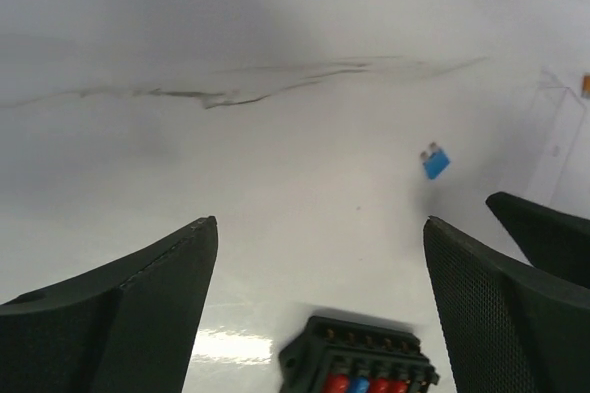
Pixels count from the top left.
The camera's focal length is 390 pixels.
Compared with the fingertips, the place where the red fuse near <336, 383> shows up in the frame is lower.
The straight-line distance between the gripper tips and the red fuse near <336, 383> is 106 millimetres.
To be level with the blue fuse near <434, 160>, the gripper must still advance 92 millimetres.
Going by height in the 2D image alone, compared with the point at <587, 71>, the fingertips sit lower.
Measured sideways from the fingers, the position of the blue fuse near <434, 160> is 82 millimetres right.
